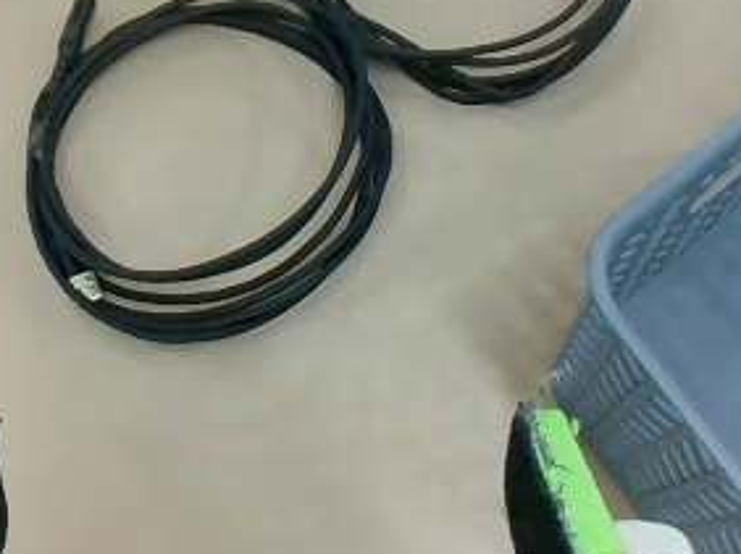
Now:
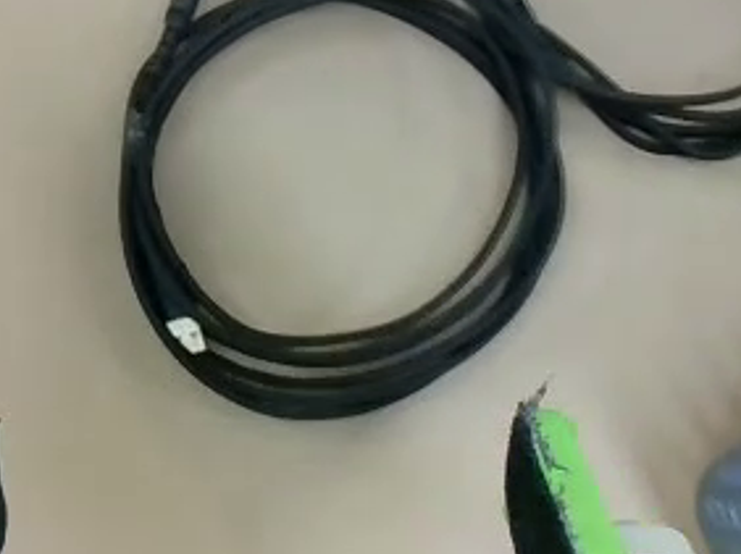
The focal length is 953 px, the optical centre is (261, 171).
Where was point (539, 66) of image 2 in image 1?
[354, 44]
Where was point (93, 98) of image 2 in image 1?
[5, 120]
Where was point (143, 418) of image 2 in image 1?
[56, 364]
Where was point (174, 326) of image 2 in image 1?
[76, 281]
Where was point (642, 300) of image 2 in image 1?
[475, 220]
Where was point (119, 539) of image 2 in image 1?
[41, 470]
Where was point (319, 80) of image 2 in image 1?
[184, 84]
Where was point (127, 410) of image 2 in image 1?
[42, 360]
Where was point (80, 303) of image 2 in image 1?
[0, 278]
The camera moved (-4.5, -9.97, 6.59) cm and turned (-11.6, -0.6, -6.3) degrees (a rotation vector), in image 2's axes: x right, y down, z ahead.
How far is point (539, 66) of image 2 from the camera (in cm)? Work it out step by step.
In image 1: (354, 44)
Lens distortion: too large to triangulate
Depth: about 34.8 cm
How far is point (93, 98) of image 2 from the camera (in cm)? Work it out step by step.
In image 1: (5, 120)
Lens distortion: small
Without the rotation = (5, 120) rotated by (11.6, 0.6, 6.3) degrees = (25, -106)
Disparity in y = -106 - 98 = -204 px
Pixels from centre = -106 - 171 = -277 px
Depth = (focal length * move down - pixels from centre * move ahead) / disparity = (953 * (-9.97) - (-277) * 6.59) / (-204) = (-9501.41 - (-1825.43)) / (-204) = -7675.98 / (-204) = 37.6 cm
